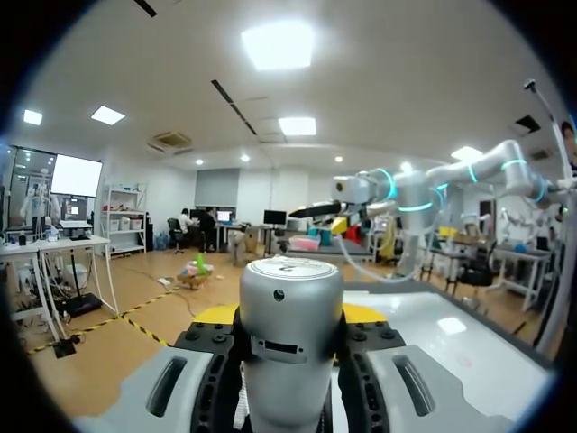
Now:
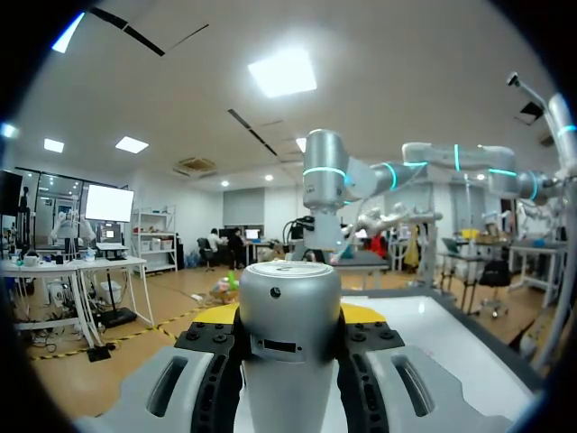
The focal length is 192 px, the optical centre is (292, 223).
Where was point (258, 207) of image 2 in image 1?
[231, 188]
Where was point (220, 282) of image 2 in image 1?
[188, 266]
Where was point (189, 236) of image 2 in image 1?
[160, 216]
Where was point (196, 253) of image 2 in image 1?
[166, 234]
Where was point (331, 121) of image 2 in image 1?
[320, 103]
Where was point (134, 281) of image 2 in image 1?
[99, 264]
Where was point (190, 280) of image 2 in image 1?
[158, 263]
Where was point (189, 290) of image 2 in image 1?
[157, 273]
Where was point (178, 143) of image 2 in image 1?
[156, 115]
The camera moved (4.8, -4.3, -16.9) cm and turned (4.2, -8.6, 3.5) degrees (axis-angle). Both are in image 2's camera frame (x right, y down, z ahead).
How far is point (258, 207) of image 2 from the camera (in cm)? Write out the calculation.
In image 1: (231, 188)
Lens distortion: small
Corrected for the turn = (231, 188) rotated by (-4.2, 8.6, -3.5) degrees = (260, 206)
Shift in x = 260 - 258 = 2 px, too small to triangulate
Depth ≈ 578.3 cm
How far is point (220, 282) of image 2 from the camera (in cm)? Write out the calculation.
In image 1: (188, 266)
Lens distortion: too large to triangulate
Depth ≈ 247.9 cm
